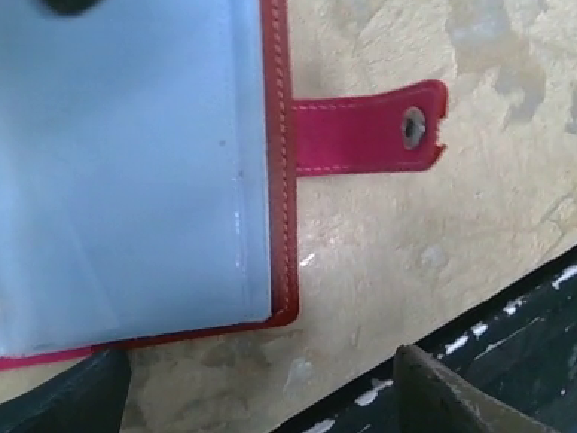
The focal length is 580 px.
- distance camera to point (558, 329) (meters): 0.206
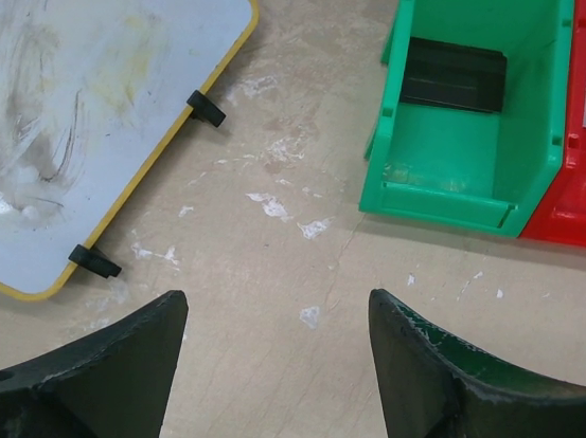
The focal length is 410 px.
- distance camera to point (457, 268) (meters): 0.327
